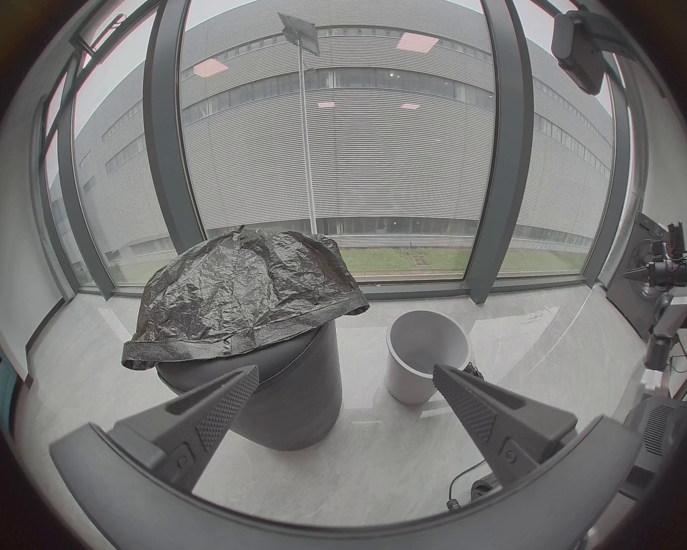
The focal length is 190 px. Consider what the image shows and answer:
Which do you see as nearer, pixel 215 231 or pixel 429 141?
pixel 429 141

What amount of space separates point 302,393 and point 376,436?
39.5cm

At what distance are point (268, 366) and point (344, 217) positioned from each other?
2.409 ft

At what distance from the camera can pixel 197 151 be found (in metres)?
0.599

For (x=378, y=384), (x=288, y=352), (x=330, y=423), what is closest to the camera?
(x=288, y=352)

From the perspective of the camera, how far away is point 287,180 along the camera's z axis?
715mm

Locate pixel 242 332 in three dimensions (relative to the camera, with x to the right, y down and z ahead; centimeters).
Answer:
(-12.0, 6.6, 19.9)

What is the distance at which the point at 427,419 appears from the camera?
0.457 metres

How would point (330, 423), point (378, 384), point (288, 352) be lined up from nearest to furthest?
1. point (288, 352)
2. point (330, 423)
3. point (378, 384)

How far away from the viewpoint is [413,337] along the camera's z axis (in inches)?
22.18

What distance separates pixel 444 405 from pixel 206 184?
1.310 meters

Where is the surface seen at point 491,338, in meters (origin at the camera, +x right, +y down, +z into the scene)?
(0.657, 0.275, 0.670)

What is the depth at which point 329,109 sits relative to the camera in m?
0.556

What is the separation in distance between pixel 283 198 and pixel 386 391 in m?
0.858

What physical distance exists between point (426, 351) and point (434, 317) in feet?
0.490

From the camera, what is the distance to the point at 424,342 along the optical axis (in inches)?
22.26

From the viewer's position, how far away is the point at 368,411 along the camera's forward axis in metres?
0.499

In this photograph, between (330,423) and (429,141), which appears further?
(429,141)

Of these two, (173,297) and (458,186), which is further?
(458,186)

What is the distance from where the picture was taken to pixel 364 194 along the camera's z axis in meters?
0.755

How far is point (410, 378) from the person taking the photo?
0.386 meters

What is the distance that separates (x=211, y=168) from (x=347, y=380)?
1044 millimetres

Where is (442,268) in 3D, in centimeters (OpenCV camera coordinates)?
(54.0, -5.0, 94.9)
